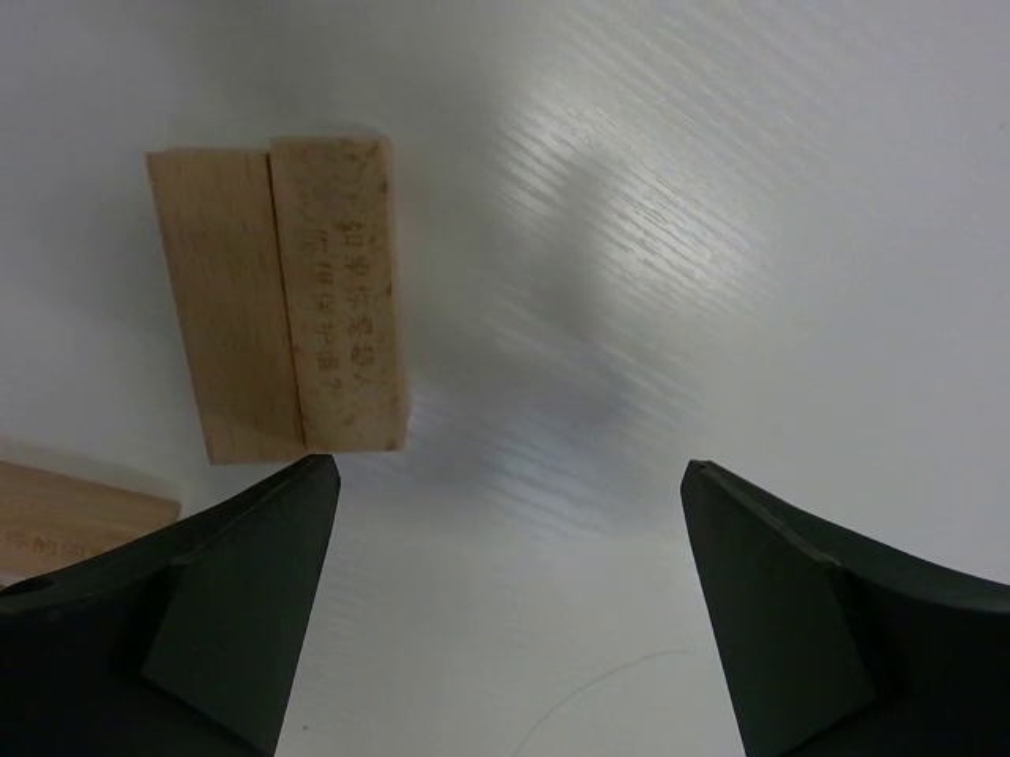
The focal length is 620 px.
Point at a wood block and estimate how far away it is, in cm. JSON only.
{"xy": [212, 193], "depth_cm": 13.0}
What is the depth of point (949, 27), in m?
0.144
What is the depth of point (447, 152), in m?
0.144
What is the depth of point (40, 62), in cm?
12.9
